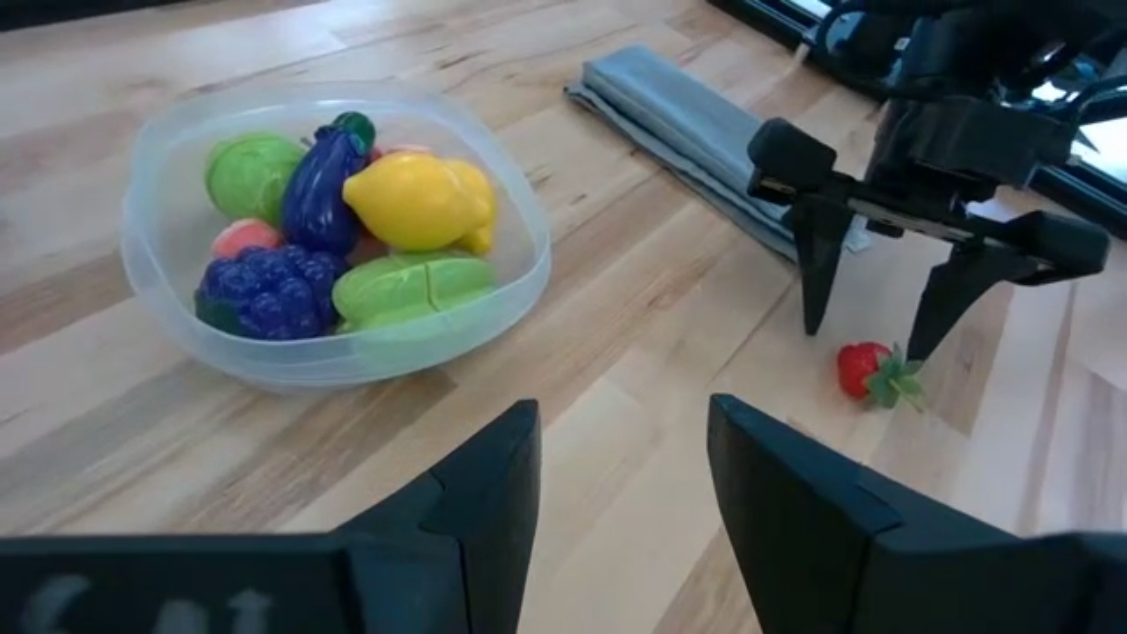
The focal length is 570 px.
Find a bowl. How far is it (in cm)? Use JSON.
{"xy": [169, 175], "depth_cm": 25.6}
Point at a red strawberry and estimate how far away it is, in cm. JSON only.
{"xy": [874, 370], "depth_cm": 31.0}
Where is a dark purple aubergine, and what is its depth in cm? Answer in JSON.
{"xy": [319, 219], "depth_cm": 24.6}
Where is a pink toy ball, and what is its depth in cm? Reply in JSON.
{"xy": [249, 231], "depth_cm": 24.5}
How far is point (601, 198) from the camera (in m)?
0.38
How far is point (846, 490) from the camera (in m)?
0.07
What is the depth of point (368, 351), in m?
0.21
